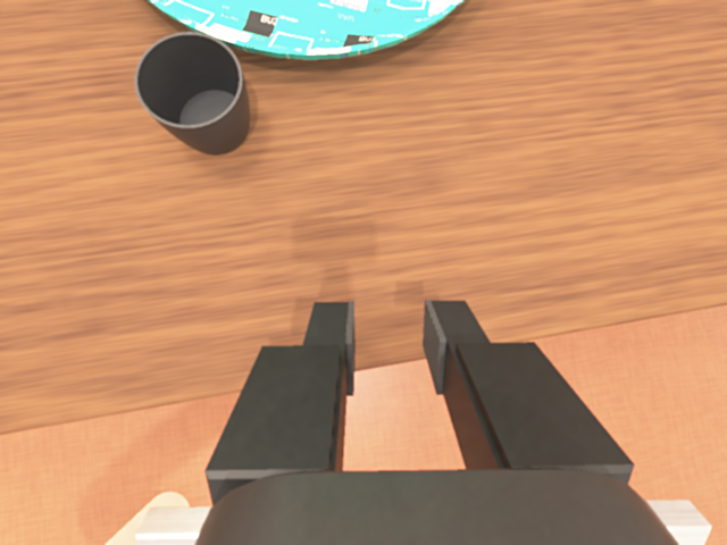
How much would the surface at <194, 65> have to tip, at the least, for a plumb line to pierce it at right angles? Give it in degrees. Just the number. 83
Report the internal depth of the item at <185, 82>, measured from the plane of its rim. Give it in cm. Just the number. 3.9
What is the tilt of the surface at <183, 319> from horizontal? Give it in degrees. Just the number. 0
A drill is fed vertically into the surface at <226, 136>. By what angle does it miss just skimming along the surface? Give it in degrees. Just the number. 7
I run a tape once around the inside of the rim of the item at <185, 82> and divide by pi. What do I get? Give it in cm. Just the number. 5.1
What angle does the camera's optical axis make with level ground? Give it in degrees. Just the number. 81
